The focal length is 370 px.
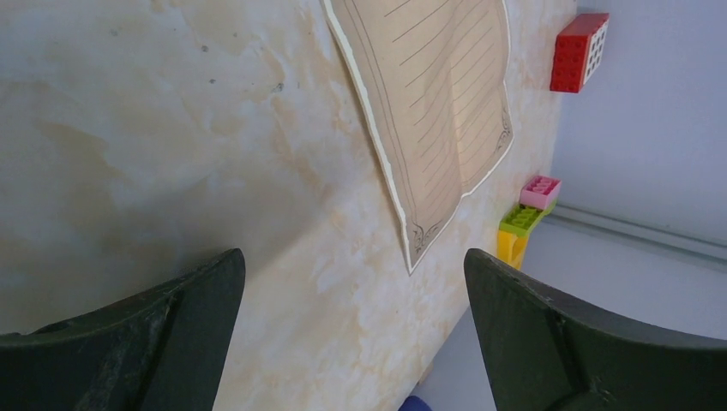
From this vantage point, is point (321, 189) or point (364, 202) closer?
point (321, 189)

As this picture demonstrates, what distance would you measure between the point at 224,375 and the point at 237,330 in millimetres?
22

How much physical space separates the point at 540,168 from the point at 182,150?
0.50 metres

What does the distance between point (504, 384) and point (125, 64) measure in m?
0.14

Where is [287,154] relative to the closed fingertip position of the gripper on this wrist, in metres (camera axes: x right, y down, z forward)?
(-0.028, -0.043, 0.009)

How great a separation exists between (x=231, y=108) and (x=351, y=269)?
0.392 ft

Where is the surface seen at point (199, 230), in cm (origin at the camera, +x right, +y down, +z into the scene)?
(-6.0, 0.8, 13.5)

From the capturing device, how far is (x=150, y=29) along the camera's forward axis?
0.11 metres

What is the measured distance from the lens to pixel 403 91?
8.16 inches

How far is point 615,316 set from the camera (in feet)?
0.28

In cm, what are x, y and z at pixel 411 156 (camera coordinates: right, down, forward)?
(2.9, -3.2, 23.0)

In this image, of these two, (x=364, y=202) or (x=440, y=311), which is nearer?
(x=364, y=202)

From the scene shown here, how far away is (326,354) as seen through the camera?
8.77 inches

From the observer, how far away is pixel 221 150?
133 millimetres

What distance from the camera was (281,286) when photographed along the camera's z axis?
177 mm

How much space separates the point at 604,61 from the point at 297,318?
1.698 ft

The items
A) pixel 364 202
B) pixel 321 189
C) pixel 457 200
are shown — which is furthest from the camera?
pixel 457 200

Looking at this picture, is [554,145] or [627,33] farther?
[554,145]

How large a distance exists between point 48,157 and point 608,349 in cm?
13.4

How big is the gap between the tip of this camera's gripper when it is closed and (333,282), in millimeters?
64

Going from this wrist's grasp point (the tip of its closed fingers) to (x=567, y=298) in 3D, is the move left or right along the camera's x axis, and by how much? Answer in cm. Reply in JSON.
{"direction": "right", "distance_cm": 5.7}

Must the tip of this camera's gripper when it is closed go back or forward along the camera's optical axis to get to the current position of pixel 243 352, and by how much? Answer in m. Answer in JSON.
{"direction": "forward", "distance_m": 0.020}

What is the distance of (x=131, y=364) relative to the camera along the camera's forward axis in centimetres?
7.5

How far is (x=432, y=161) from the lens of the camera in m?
0.25

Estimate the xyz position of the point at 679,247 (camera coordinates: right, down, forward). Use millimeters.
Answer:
(449, 56, 521)

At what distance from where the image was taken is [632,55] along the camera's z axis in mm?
460

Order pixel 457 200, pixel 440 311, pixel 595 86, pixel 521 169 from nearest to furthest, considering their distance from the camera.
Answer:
pixel 457 200
pixel 440 311
pixel 521 169
pixel 595 86
